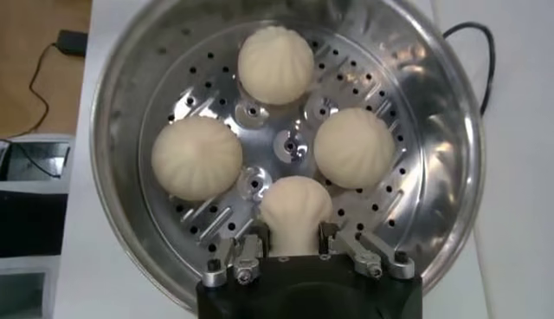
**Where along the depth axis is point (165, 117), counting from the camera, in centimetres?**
~26.3 cm.

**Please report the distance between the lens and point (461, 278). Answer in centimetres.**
~44.0 cm.

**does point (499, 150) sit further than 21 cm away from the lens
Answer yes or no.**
Yes.

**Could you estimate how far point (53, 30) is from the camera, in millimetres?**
~1152 mm.

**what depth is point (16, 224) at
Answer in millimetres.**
~682 mm.

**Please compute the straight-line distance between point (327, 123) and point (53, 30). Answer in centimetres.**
~141.2 cm.

